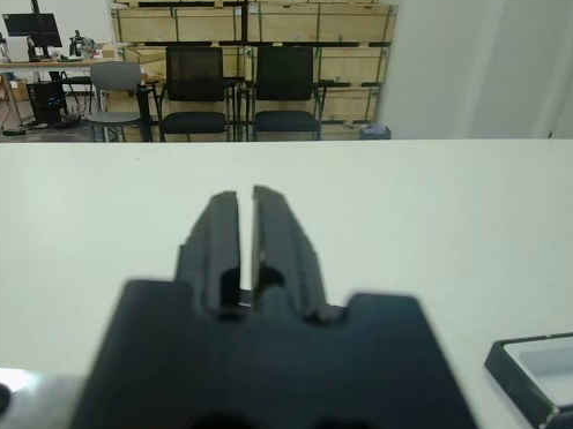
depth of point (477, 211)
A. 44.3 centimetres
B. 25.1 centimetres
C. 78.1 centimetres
A. 44.3 centimetres
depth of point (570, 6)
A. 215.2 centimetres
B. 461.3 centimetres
A. 215.2 centimetres
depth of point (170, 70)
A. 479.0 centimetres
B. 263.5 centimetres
B. 263.5 centimetres
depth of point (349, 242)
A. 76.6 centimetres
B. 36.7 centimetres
B. 36.7 centimetres
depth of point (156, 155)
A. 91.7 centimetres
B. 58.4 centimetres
B. 58.4 centimetres
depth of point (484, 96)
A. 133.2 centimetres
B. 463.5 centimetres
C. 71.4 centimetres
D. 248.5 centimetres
D. 248.5 centimetres
